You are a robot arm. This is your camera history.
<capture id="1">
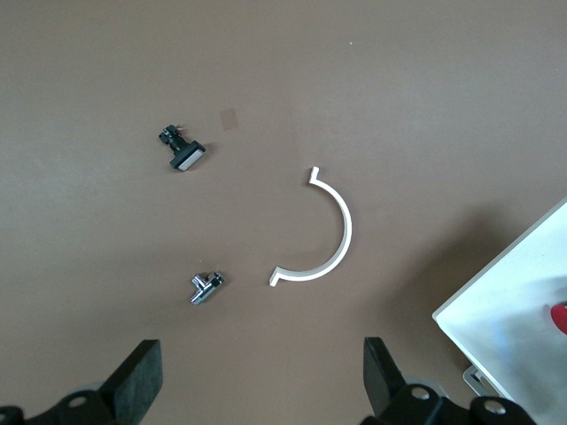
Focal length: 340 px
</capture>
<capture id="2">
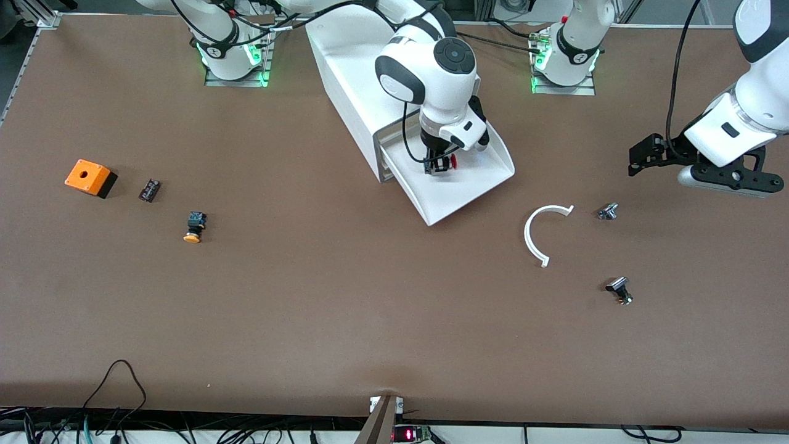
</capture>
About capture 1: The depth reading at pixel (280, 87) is 20.2 inches.
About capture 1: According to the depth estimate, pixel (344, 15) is 19.9 inches from the camera.
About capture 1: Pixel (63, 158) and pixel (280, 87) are 13.6 inches apart.
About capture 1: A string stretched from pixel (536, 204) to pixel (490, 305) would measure 8.3 inches.
